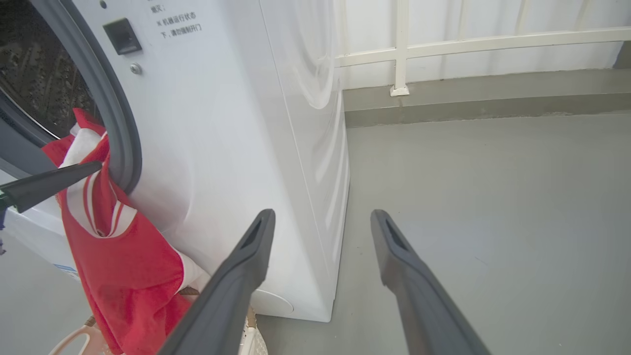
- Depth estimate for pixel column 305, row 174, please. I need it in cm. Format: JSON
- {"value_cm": 26}
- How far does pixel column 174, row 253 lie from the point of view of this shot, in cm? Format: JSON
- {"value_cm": 28}
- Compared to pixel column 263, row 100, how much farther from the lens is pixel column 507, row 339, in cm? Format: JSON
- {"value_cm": 17}
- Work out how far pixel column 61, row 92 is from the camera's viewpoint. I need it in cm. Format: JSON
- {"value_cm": 44}
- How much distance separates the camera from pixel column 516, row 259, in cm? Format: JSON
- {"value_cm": 43}
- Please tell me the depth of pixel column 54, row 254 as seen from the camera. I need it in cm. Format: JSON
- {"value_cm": 42}
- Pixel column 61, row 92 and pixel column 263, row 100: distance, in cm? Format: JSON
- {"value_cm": 54}
